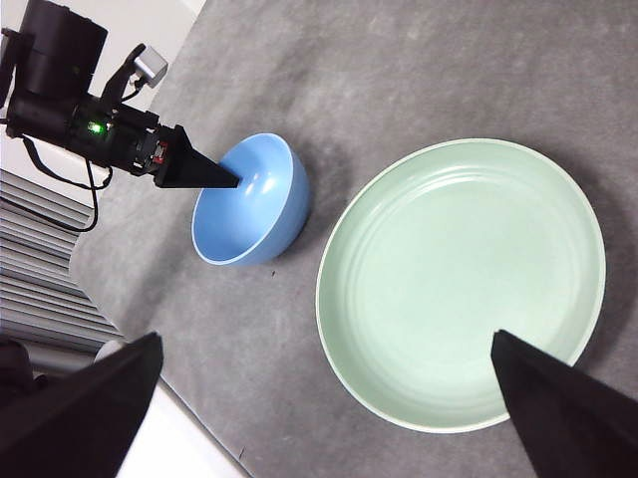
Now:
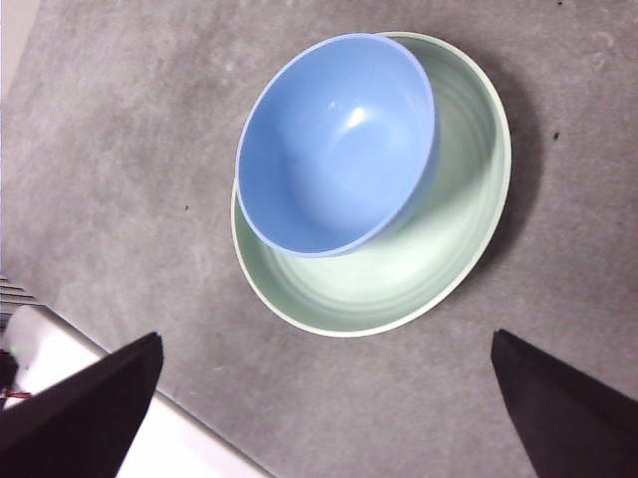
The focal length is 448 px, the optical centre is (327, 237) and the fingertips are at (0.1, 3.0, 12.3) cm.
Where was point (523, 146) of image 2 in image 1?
[619, 264]
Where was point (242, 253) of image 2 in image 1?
[323, 327]
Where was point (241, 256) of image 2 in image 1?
[322, 330]
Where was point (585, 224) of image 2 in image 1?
out of view
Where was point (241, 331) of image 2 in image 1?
[312, 403]
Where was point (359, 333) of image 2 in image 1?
[432, 429]
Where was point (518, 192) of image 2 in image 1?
[612, 311]
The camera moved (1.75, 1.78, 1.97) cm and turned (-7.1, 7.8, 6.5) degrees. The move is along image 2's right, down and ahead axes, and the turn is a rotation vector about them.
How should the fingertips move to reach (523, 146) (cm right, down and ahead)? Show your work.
Match in image 1: (619, 264)
Lens distortion: small
Without the rotation = (619, 264) rotated by (7.1, -7.8, -6.5) degrees = (538, 181)
Parallax in y = 181 - 146 = 35 px
Pixels from centre = 181 - 237 = -56 px
Depth = (focal length * move down - pixels from centre * move ahead) / parallax = (448 * 1.78 - (-56) * 1.97) / 35 = (797.44 - (-110.32)) / 35 = 907.76 / 35 = 25.9 cm
Right of the camera = (x - centre x) * depth / focal length = (523 - 327) * 25.9 / 448 = 11.3 cm
Down from the camera = (y - centre y) * depth / focal length = (146 - 237) * 25.9 / 448 = -5.3 cm
Offset = (right, down, depth) - fingertips = (11.3, -5.3, 25.9) - (0.1, 3.0, 12.3) = (11.2, -8.3, 13.6) cm
If I closed now, would that point be between the fingertips? no
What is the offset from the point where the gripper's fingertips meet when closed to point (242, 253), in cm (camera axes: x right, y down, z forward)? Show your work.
Match in image 1: (323, 327)
Lens distortion: small
Without the rotation = (323, 327) rotated by (7.1, -7.8, -6.5) degrees = (269, 274)
Parallax in x = 269 - 242 = 27 px
Pixels from centre = 269 - 327 = -58 px
Depth = (focal length * move right - pixels from centre * move ahead) / parallax = (448 * 1.75 - (-58) * 1.97) / 27 = (784 - (-114.26)) / 27 = 898.26 / 27 = 33.3 cm
Right of the camera = (x - centre x) * depth / focal length = (242 - 327) * 33.3 / 448 = -6.3 cm
Down from the camera = (y - centre y) * depth / focal length = (253 - 237) * 33.3 / 448 = 1.2 cm
Offset = (right, down, depth) - fingertips = (-6.3, 1.2, 33.3) - (0.1, 3.0, 12.3) = (-6.4, -1.8, 21.0) cm
If I closed now, would that point be between the fingertips? no
